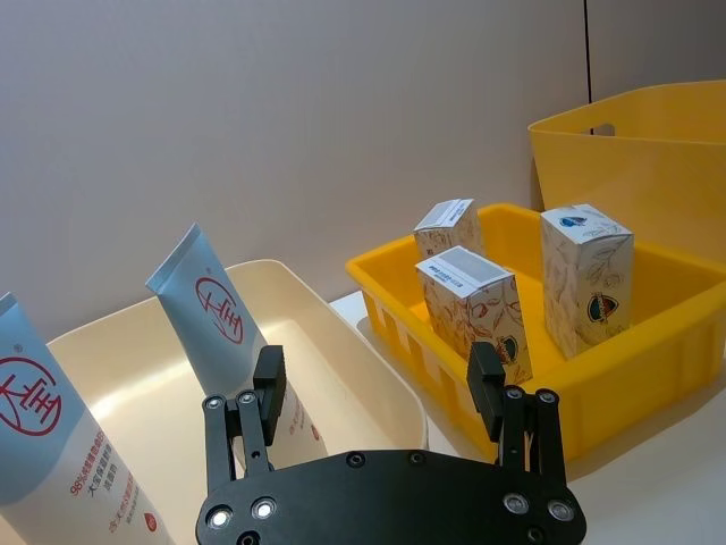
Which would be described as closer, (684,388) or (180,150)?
(684,388)

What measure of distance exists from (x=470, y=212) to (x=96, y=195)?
0.333 metres

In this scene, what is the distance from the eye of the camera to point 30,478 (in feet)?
0.593

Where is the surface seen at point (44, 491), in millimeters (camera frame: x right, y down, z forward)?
(-133, 90, 185)

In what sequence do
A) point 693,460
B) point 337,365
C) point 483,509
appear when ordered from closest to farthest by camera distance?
1. point 483,509
2. point 693,460
3. point 337,365

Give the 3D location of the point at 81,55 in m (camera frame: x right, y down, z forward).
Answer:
(-0.231, -0.180, 0.363)

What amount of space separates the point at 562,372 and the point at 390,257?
0.224 m

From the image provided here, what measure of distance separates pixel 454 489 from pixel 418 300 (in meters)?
0.336

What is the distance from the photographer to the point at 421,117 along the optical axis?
48.8cm

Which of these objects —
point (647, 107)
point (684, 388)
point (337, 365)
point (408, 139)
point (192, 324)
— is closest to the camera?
point (192, 324)

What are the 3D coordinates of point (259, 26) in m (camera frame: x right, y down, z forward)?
(-0.093, -0.225, 0.403)

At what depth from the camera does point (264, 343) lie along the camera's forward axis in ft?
0.850

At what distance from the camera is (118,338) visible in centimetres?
43.3

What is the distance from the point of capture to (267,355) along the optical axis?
6.87 inches

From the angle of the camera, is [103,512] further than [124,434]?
No

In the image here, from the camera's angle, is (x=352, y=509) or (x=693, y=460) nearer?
(x=352, y=509)

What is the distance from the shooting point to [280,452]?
23.1 cm

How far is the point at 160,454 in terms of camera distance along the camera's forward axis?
1.155 feet

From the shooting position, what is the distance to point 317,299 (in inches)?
13.90

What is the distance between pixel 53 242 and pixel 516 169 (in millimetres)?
508

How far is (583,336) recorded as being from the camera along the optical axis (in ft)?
0.962

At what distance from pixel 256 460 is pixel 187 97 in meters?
0.365

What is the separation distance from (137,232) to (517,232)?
365mm
